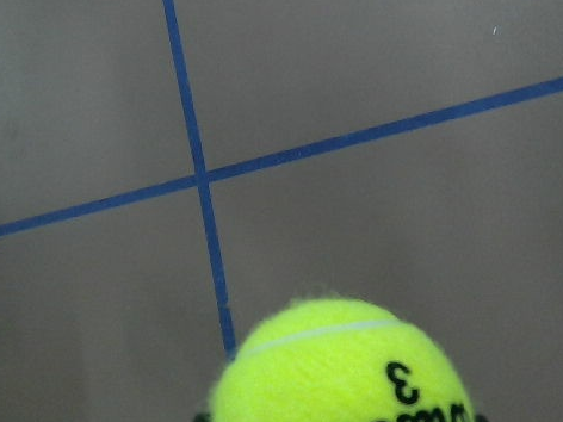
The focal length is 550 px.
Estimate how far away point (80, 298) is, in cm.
46.5
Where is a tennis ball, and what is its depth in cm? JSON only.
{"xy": [331, 360], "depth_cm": 12.2}
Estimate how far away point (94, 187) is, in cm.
47.9
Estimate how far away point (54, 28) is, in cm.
52.1
